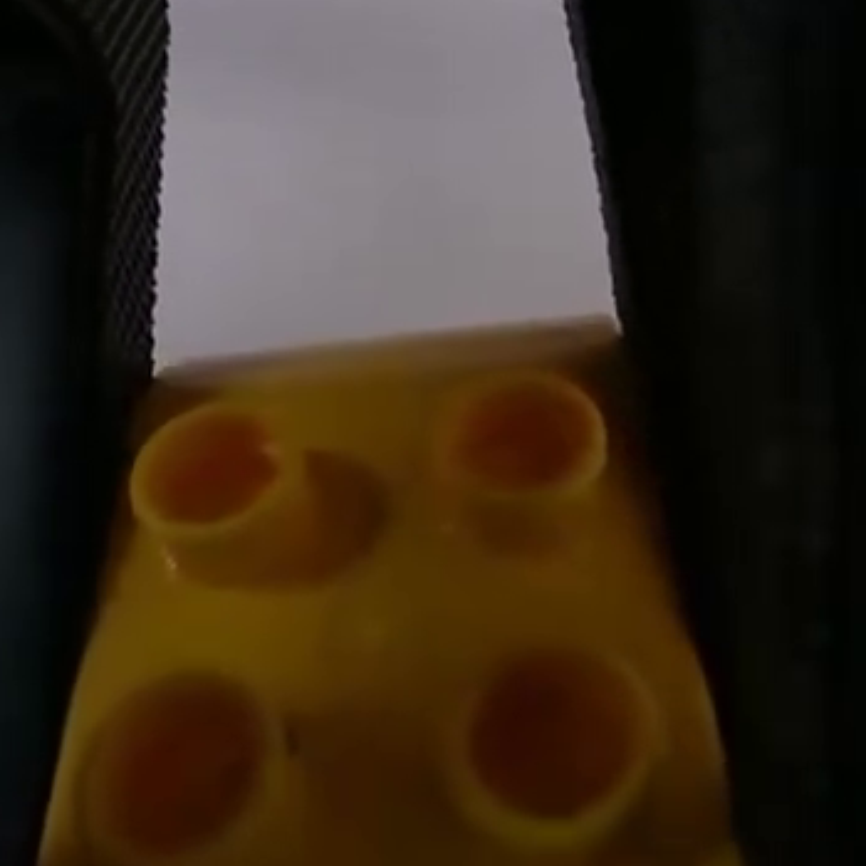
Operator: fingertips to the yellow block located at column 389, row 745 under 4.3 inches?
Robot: Yes.
